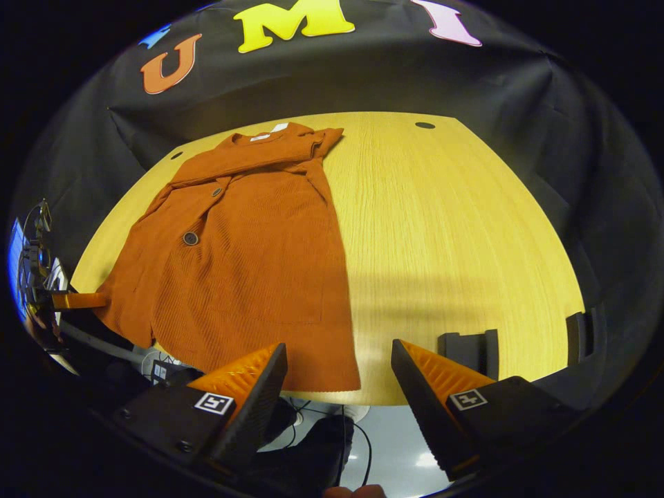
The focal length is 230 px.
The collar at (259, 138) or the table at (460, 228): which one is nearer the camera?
From the camera's viewpoint, the closer of the collar at (259, 138) and the table at (460, 228) is the table.
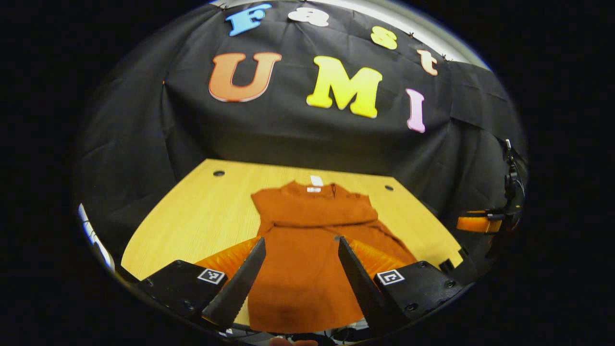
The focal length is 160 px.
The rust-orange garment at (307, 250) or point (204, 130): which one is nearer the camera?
From the camera's viewpoint, the closer of the rust-orange garment at (307, 250) and point (204, 130) is the rust-orange garment at (307, 250).
